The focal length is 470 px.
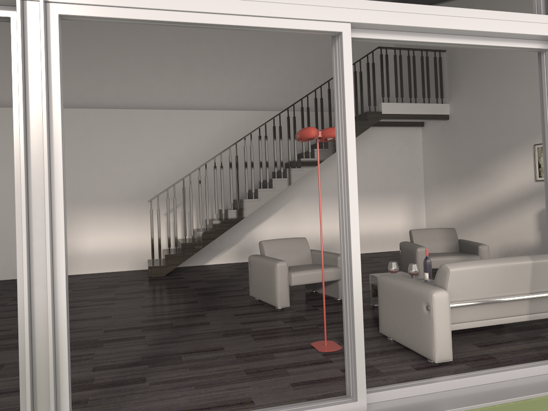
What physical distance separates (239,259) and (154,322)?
14.6ft

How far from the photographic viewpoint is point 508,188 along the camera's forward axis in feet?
26.5

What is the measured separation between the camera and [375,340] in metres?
4.00

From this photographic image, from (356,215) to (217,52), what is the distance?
845cm

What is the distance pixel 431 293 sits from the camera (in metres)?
3.36

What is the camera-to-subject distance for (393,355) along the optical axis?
3.62 meters

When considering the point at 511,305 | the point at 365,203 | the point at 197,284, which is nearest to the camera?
the point at 511,305

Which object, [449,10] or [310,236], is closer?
[449,10]

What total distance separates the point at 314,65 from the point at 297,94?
0.83 m

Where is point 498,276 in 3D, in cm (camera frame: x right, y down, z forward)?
(167, 66, 352)

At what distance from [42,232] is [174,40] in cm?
862

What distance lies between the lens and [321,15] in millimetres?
2660

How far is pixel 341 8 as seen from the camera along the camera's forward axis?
2.69m

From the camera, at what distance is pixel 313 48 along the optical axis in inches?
432

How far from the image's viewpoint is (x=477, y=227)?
8.86 m

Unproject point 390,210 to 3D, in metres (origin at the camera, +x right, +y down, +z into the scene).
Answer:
(2.53, 0.51, 10.24)

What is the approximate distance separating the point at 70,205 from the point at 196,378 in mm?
6171

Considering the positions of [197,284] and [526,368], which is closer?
[526,368]

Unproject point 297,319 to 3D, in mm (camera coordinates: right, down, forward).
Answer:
(241, 1339, 4807)

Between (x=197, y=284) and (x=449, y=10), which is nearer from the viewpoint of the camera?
(x=449, y=10)

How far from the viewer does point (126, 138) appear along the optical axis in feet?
29.0

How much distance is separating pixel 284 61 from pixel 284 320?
7.32 m

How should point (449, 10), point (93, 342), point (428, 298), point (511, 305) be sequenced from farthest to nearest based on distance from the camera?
point (93, 342), point (511, 305), point (428, 298), point (449, 10)
